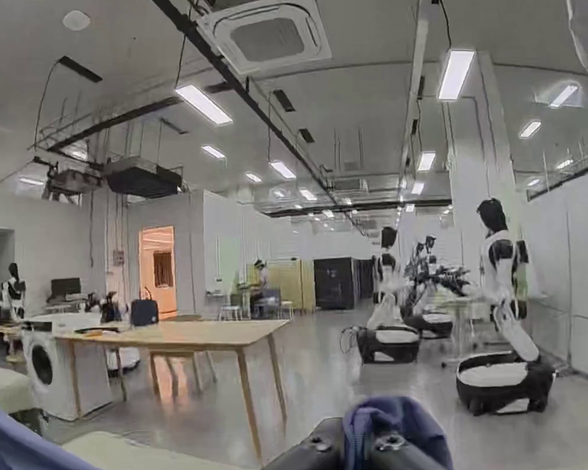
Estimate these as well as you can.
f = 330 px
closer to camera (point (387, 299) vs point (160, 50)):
point (387, 299)
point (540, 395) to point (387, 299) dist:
2.01 m
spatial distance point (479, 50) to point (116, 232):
8.65 m
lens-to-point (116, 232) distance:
7.55 m
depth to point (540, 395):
1.58 m
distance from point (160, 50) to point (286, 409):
6.05 m
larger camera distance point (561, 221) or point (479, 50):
point (479, 50)
